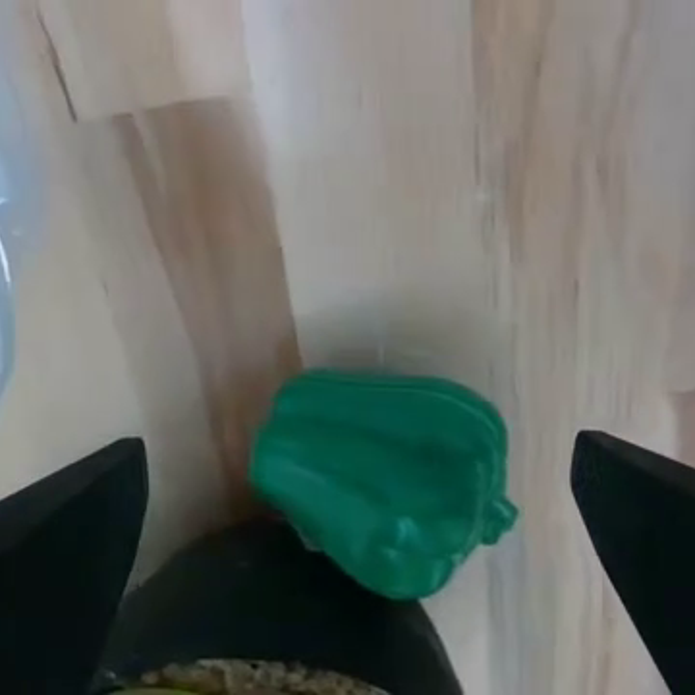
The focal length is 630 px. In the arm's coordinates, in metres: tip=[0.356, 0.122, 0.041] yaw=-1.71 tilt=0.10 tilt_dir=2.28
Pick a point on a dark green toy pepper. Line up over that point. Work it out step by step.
Dark green toy pepper: at (387, 479)
Going straight down, the gripper lands at: (355, 396)
Error right in the image ≈ 0.007 m
Error up in the image ≈ -0.011 m
Image right, in the arm's axes = (cos(yaw), sin(yaw)) = (cos(-1.71), sin(-1.71)) = (-0.139, -0.990)
Image up, in the arm's axes = (-sin(yaw), cos(yaw)) = (0.990, -0.139)
Move = error right * image right + error up * image up = 0.007 * (-0.139, -0.990) + (-0.011) * (0.990, -0.139) = (-0.012, -0.005) m
New position = tip + move = (0.356, 0.122) + (-0.012, -0.005) = (0.344, 0.117) m
Length of the move = sqrt((-0.012)^2 + (-0.005)^2) = 0.013 m
Lined up to begin with (within 0.02 m)? 0.013 < 0.02, so yes
